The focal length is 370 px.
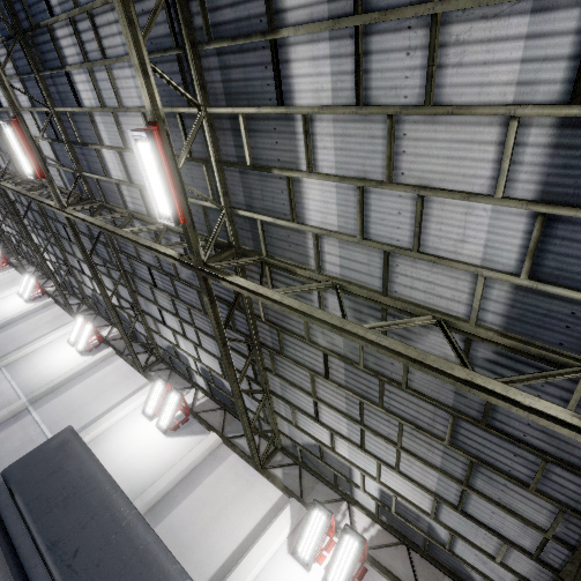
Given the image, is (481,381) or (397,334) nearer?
(481,381)

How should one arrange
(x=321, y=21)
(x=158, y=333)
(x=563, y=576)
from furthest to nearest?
1. (x=158, y=333)
2. (x=563, y=576)
3. (x=321, y=21)

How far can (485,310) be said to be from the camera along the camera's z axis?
5.12 metres

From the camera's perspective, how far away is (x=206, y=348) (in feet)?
42.3

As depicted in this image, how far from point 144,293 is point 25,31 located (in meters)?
8.36

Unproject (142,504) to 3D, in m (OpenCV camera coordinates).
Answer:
(-4.53, 6.57, 11.16)

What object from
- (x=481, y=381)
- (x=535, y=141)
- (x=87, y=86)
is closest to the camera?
(x=535, y=141)

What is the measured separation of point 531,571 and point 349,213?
7.83 m

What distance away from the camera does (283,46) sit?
17.6 ft

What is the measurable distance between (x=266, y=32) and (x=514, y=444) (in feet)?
23.8

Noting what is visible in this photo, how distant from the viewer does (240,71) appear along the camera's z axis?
6.08m

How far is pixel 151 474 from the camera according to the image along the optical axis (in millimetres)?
12243

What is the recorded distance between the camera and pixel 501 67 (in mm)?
3787

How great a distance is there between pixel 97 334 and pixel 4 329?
6108mm

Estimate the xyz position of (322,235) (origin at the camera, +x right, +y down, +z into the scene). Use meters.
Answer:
(0.57, -0.95, 6.45)

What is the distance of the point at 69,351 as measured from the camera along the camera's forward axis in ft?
60.5

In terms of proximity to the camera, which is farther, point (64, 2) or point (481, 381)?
point (64, 2)

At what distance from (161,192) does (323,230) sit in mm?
2939

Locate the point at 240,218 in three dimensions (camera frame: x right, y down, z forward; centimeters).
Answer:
(-105, -151, 796)

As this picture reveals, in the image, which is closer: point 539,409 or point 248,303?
point 539,409

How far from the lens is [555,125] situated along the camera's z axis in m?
3.71

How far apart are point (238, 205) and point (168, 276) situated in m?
5.20

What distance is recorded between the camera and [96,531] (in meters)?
1.47
